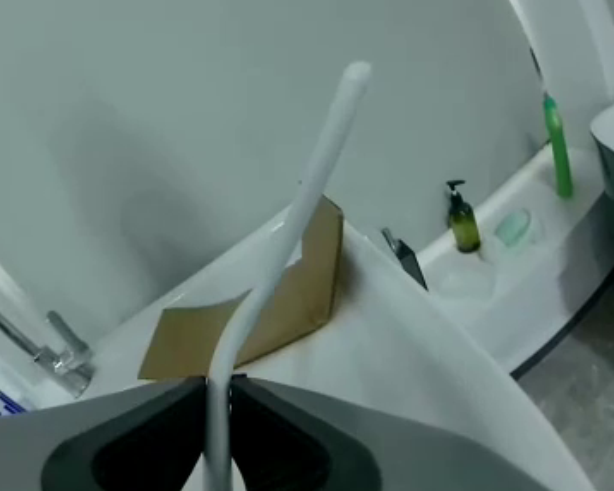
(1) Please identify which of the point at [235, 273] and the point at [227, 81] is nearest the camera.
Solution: The point at [235, 273].
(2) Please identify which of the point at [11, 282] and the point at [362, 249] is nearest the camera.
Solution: The point at [362, 249].
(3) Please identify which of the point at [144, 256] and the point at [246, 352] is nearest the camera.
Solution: The point at [246, 352].
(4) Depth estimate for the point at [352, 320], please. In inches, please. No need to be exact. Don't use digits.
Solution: Nine inches.
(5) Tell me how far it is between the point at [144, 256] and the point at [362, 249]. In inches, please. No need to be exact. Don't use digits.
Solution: Nineteen inches.
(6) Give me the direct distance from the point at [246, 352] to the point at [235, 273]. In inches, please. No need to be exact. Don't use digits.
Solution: Five inches.
